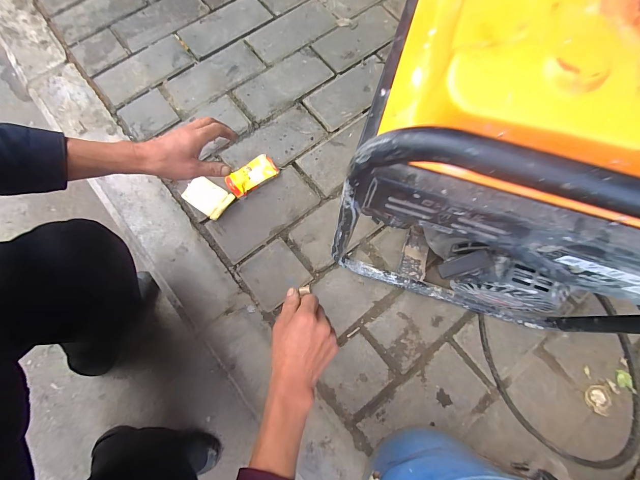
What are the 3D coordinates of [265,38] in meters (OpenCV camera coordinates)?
(-0.150, -0.556, 0.818)

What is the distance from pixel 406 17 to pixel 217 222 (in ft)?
1.69

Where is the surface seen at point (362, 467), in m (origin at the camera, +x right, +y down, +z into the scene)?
(0.077, 0.410, 0.535)

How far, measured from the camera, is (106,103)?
76.4 cm

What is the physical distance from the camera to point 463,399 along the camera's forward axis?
0.56 meters

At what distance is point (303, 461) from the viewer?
542mm

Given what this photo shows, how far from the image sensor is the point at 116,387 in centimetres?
73.5

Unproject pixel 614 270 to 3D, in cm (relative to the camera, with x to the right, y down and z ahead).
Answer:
(28.0, 2.9, 28.1)

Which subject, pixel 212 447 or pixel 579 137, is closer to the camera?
pixel 579 137

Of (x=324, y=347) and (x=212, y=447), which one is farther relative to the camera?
(x=212, y=447)

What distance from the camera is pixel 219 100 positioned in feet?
2.48

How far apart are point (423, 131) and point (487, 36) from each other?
12.4 centimetres

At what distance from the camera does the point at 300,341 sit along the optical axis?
382 mm

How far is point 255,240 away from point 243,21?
65.2 centimetres

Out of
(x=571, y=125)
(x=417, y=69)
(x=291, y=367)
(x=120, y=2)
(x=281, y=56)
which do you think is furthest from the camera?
(x=120, y=2)

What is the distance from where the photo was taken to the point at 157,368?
0.76 metres

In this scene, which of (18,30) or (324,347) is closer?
(324,347)

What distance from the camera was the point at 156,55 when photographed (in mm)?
812

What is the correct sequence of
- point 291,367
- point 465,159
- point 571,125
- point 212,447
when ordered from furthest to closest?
point 212,447
point 291,367
point 571,125
point 465,159

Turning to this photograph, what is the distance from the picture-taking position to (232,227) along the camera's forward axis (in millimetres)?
663

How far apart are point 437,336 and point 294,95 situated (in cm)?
65.3

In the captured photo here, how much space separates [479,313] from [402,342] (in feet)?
0.55

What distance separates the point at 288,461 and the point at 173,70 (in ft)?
2.99
